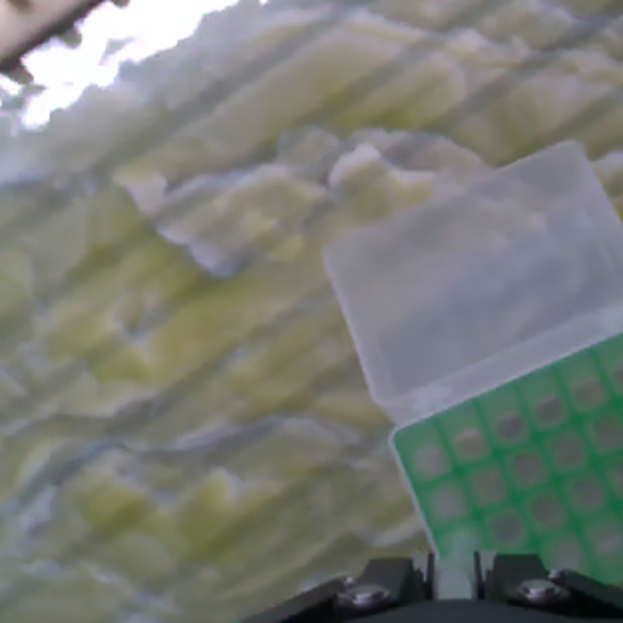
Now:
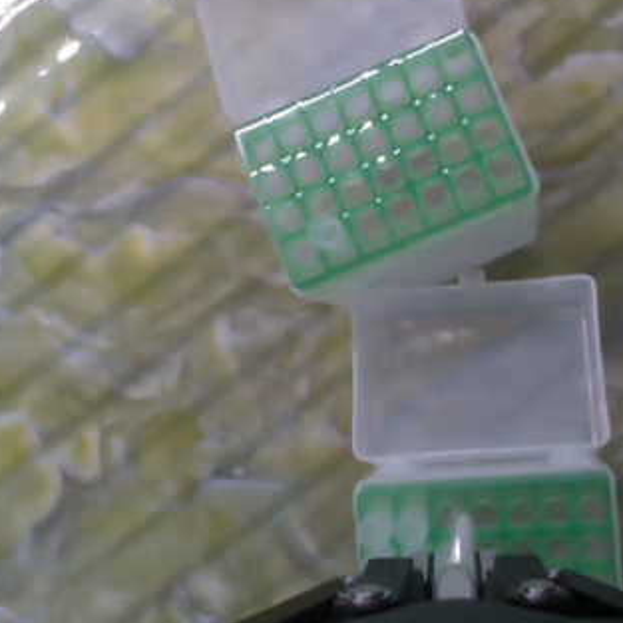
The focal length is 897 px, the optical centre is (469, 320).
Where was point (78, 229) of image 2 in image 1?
[148, 471]
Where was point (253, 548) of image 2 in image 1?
out of view
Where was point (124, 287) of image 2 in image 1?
[197, 540]
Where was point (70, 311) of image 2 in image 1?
[130, 566]
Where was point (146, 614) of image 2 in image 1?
out of view
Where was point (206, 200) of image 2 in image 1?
[302, 443]
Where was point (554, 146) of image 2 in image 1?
out of view
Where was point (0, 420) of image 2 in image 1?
out of view
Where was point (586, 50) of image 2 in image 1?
out of view
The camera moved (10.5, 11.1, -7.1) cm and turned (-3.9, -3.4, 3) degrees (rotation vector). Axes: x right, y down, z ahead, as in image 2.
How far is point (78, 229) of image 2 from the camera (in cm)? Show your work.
Match in image 1: (148, 471)
Lens distortion: small
With the camera's turn undone = (148, 471) rotated by (3.9, 3.4, -3) degrees = (216, 421)
Parallax in y = 421 − 229 = 192 px
Pixels from centre = 421 − 320 = 101 px
Depth = (focal length × move down − pixels from centre × move ahead) / parallax = (897 × 11.1 − 101 × (-7.1)) / 192 = (9956.7 − (-717.1)) / 192 = 10673.8 / 192 = 55.6 cm
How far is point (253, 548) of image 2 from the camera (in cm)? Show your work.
Match in image 1: out of view, so can't triangulate
Depth by eye ≈ 57.0 cm
